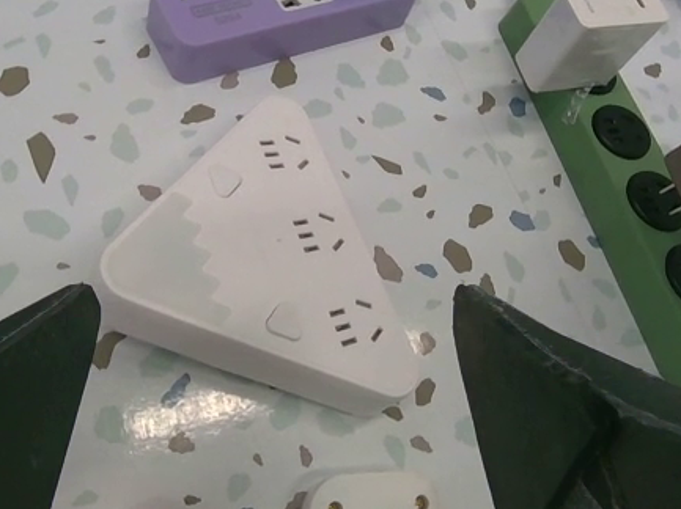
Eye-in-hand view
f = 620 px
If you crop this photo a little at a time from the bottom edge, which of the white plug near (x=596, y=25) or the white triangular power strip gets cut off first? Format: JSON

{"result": "the white triangular power strip"}

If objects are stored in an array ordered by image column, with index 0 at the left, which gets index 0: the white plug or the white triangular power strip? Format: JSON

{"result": "the white triangular power strip"}

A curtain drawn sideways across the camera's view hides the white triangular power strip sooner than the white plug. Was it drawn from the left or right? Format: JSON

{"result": "left"}

